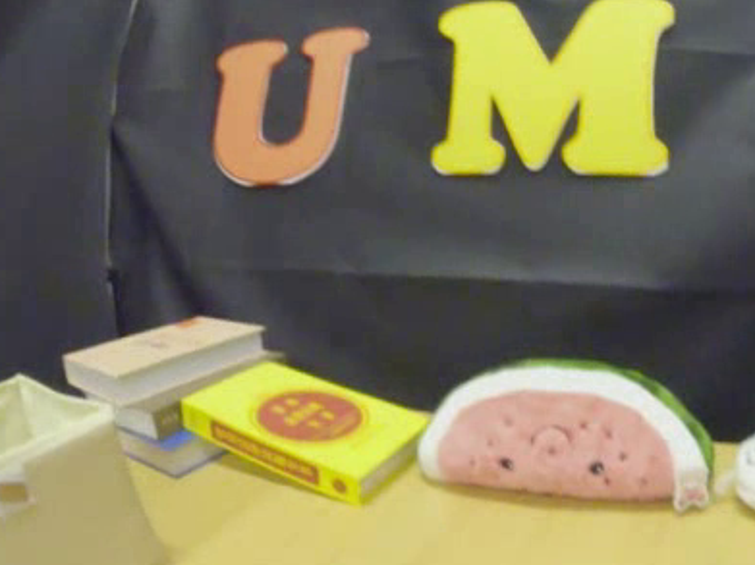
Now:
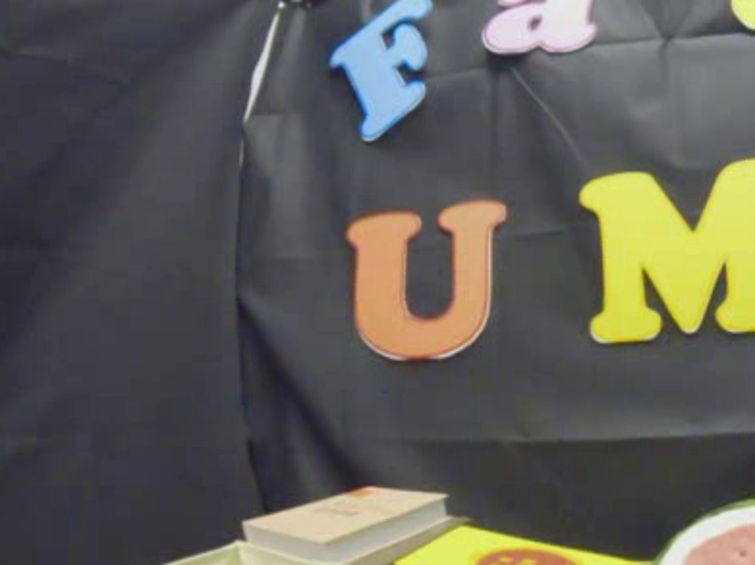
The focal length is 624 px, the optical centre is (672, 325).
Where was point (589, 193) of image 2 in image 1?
[449, 20]
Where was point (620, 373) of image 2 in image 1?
[457, 208]
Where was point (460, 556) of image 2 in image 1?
[247, 396]
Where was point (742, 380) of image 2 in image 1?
[581, 227]
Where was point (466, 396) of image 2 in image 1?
[305, 224]
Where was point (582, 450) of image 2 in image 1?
[407, 293]
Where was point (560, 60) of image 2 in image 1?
out of view
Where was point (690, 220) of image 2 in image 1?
[549, 52]
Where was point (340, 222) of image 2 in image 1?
[214, 52]
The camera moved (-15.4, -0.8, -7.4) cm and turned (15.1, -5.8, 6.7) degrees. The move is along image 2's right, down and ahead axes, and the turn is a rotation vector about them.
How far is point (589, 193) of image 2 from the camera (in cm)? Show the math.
Match in image 1: (449, 20)
Lens distortion: too large to triangulate
Depth ≈ 100.5 cm
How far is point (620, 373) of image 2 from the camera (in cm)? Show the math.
Match in image 1: (457, 208)
Lens distortion: too large to triangulate
Depth ≈ 97.3 cm
